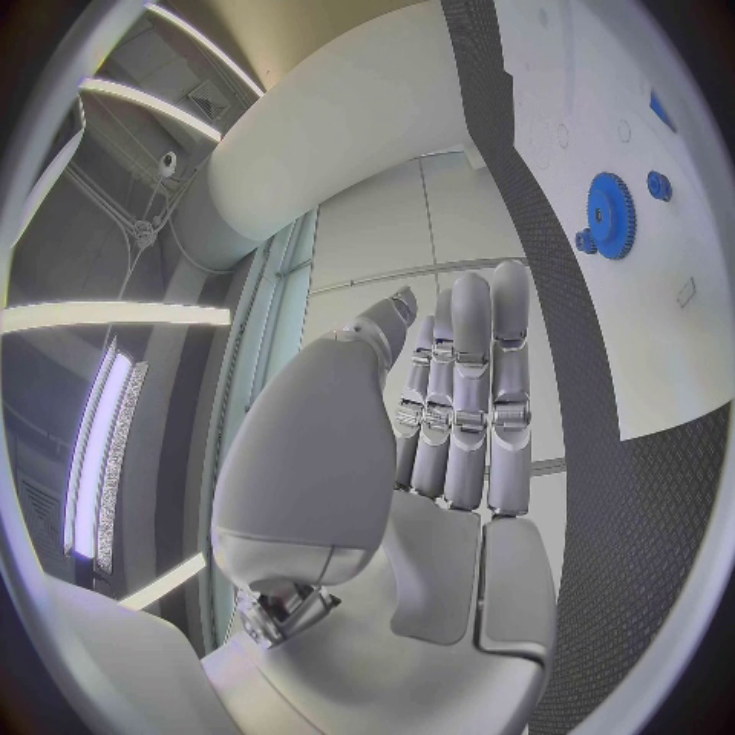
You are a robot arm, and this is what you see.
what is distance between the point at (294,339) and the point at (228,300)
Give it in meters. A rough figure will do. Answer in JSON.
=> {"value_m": 0.70}
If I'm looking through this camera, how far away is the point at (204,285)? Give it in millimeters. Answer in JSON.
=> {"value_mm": 1457}
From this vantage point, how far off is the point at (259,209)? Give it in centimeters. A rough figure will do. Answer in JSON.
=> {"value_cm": 121}
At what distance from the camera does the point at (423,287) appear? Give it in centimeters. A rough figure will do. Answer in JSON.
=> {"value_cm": 105}
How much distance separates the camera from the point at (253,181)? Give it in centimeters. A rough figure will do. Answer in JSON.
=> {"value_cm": 102}
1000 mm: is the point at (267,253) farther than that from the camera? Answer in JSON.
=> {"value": true}
